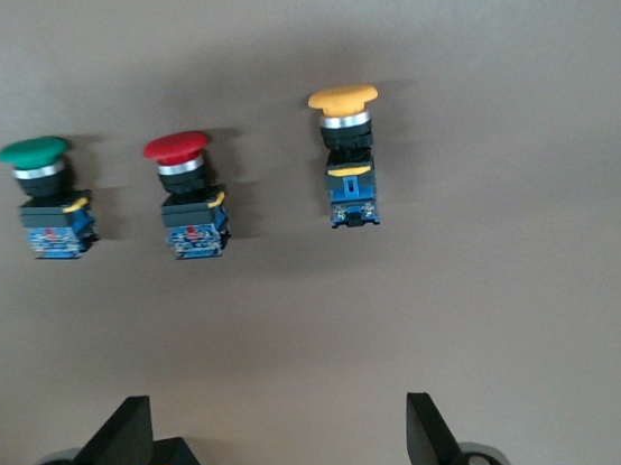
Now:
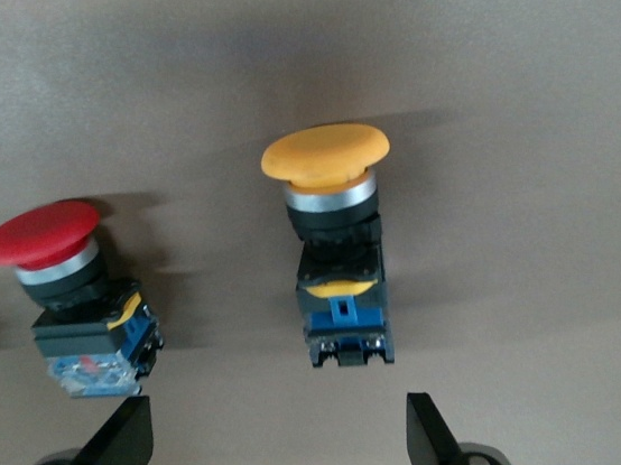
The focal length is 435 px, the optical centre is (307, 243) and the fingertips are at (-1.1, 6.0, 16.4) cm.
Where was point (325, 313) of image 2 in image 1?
[340, 190]
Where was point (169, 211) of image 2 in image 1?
[246, 140]
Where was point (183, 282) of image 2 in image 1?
[250, 189]
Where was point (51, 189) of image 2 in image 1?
[176, 125]
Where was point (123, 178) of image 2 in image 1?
[220, 119]
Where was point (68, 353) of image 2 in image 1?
[181, 224]
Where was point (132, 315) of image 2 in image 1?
[220, 203]
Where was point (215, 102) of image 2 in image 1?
[279, 73]
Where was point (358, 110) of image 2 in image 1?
[360, 78]
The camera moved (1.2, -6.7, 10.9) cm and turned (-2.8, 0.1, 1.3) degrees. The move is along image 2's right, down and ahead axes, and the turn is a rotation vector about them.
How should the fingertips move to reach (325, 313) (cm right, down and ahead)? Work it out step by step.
In image 1: (340, 190)
Lens distortion: small
Without the rotation = (340, 190) rotated by (2.8, -0.1, -1.3) degrees = (338, 168)
Shift in y = 168 - 313 = -145 px
Pixels from centre = 168 - 243 = -75 px
Depth = (focal length * move down - pixels from centre * move ahead) / shift = (435 * (-6.7) - (-75) * 10.9) / (-145) = (-2914.5 - (-817.5)) / (-145) = -2097 / (-145) = 14.5 cm
Right of the camera = (x - centre x) * depth / focal length = (325 - 307) * 14.5 / 435 = 0.6 cm
Down from the camera = (y - centre y) * depth / focal length = (313 - 243) * 14.5 / 435 = 2.3 cm
From the fingertips = (right, down, depth) - fingertips = (0.6, 2.3, 14.5) - (-1.1, 6.0, 16.4) = (1.7, -3.7, -1.9) cm
Between the fingers? no
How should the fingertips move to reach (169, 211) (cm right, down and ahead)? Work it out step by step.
In image 1: (246, 140)
Lens distortion: small
Without the rotation = (246, 140) rotated by (2.8, -0.1, -1.3) degrees = (242, 119)
Shift in y = 119 - 211 = -92 px
Pixels from centre = 119 - 243 = -124 px
Depth = (focal length * move down - pixels from centre * move ahead) / shift = (435 * (-6.7) - (-124) * 10.9) / (-92) = (-2914.5 - (-1351.6)) / (-92) = -1562.9 / (-92) = 17.0 cm
Right of the camera = (x - centre x) * depth / focal length = (169 - 307) * 17.0 / 435 = -5.4 cm
Down from the camera = (y - centre y) * depth / focal length = (211 - 243) * 17.0 / 435 = -1.3 cm
From the fingertips = (right, down, depth) - fingertips = (-5.4, -1.3, 17.0) - (-1.1, 6.0, 16.4) = (-4.3, -7.3, 0.6) cm
Between the fingers? no
